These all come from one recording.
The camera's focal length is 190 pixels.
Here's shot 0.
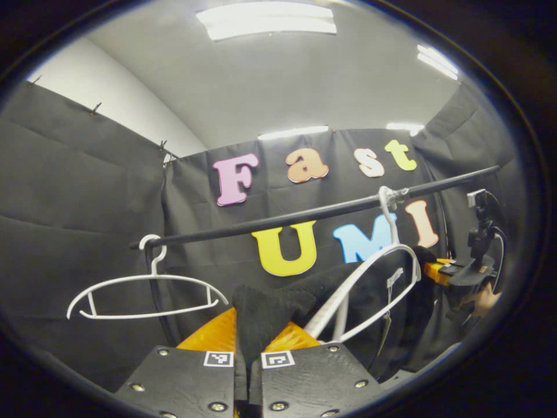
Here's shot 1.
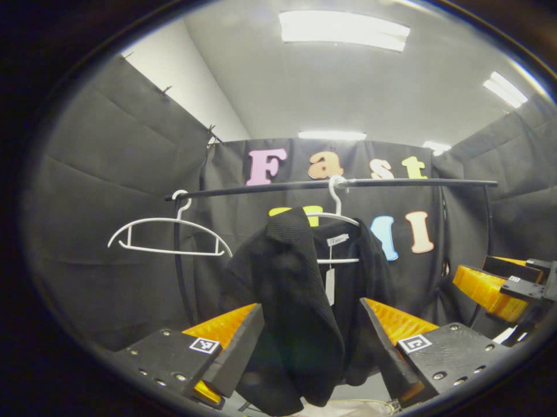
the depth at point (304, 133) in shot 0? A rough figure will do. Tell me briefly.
1.17 meters or so.
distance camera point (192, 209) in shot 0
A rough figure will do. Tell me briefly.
1.09 meters.
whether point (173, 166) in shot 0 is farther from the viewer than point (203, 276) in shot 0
Yes.
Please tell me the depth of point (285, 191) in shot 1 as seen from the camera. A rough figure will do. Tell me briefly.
It's 1.22 meters away.
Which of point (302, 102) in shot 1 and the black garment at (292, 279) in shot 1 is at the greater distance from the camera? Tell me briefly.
Point (302, 102) in shot 1.
